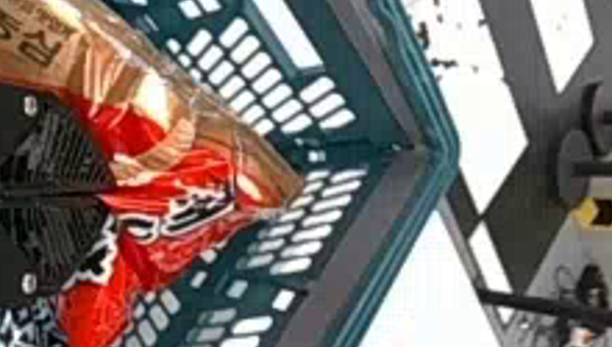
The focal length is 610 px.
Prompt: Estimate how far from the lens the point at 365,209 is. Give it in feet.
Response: 0.8 feet

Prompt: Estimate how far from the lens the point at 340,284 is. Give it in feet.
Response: 0.7 feet

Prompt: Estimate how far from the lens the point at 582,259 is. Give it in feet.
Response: 8.5 feet

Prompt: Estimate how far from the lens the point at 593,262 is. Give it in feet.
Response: 8.6 feet

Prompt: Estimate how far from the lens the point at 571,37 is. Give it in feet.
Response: 8.1 feet

